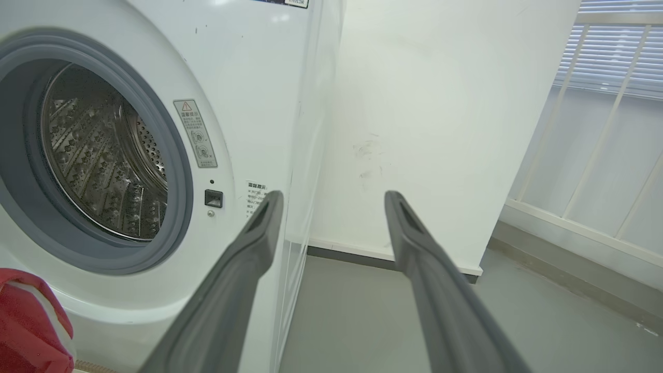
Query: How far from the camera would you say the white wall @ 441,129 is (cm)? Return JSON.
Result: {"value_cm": 85.6}
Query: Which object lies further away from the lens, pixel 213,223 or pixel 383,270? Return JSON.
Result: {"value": "pixel 383,270"}
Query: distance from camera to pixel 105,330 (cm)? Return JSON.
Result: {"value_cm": 40.5}
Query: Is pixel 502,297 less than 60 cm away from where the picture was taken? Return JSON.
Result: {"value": false}
